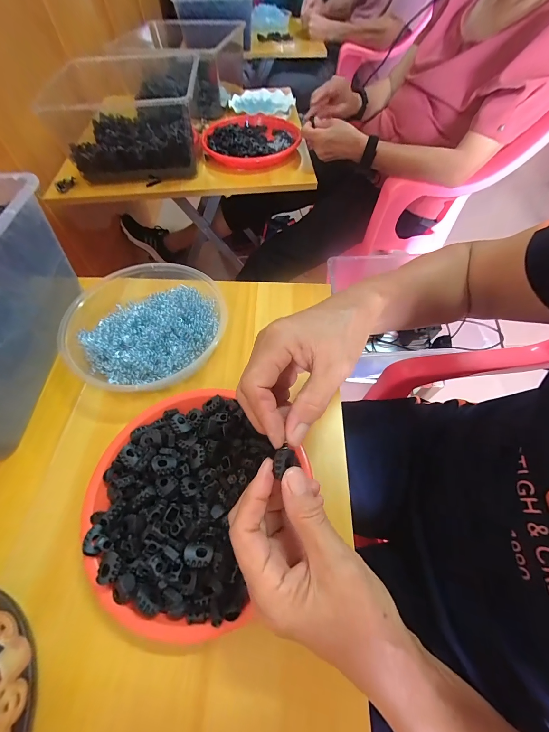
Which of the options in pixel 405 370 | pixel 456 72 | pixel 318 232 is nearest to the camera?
pixel 405 370

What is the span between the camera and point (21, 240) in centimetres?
30.4

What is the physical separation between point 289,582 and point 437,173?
2.553 ft

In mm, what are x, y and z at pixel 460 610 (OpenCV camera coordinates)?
(189, 249, 296)

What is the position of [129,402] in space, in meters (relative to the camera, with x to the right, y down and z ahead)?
(-0.162, 0.041, 0.326)

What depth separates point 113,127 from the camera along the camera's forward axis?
0.729m

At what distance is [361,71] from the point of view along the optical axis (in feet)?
4.185

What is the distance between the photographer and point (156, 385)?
0.306 meters

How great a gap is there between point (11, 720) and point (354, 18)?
2.013 metres

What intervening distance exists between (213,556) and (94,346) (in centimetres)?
24.5

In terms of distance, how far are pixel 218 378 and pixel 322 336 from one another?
0.182m

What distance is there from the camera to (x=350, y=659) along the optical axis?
0.159 meters

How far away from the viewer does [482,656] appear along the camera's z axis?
0.907 ft

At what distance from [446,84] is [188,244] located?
844mm

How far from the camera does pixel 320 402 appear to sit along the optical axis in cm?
20.3

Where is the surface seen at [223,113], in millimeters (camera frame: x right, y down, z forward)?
(-144, -720, 830)

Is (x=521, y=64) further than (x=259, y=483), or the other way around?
(x=521, y=64)

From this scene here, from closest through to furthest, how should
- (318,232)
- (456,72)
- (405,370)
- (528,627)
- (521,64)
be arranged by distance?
(528,627), (405,370), (521,64), (456,72), (318,232)

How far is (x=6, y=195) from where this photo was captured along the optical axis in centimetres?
32.9

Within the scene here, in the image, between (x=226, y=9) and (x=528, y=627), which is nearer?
(x=528, y=627)

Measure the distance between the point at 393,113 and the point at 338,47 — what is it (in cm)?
90.7

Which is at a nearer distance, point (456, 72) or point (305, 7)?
point (456, 72)

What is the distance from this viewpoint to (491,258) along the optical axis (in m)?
0.306
